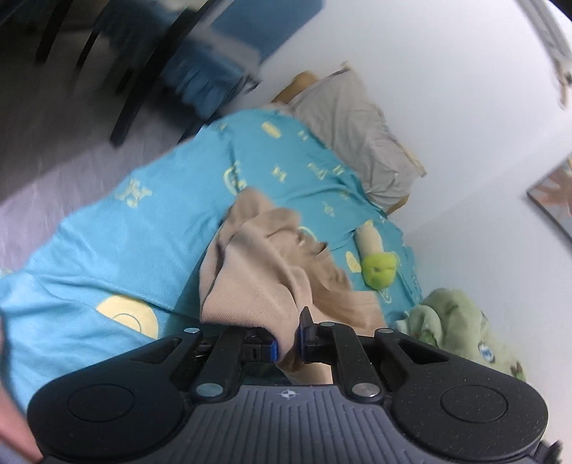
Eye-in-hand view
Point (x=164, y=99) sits one thousand one hundred millimetres from the camera.
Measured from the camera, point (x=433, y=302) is six hundred twenty-eight millimetres away.
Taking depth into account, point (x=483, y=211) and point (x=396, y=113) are six hundred ninety-three millimetres apart.
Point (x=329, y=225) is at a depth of six hundred ninety-nine millimetres.
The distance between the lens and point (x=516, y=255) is eight hundred forty-one millimetres.
